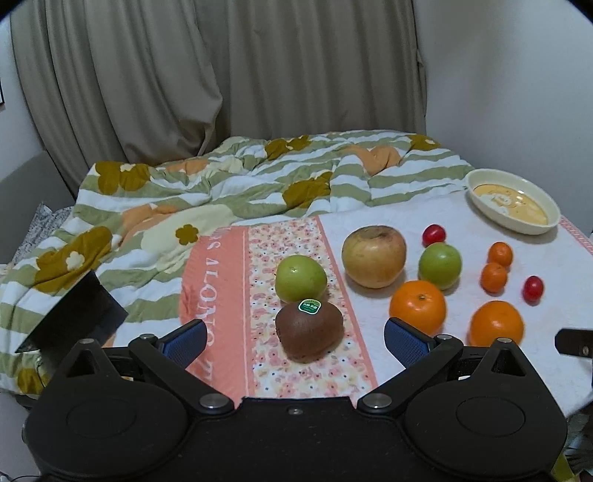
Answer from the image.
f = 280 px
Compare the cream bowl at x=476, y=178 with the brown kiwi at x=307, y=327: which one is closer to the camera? The brown kiwi
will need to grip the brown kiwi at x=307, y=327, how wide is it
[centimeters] ~6.1 centimeters
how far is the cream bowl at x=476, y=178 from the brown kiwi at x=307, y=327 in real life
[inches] ~17.6 inches
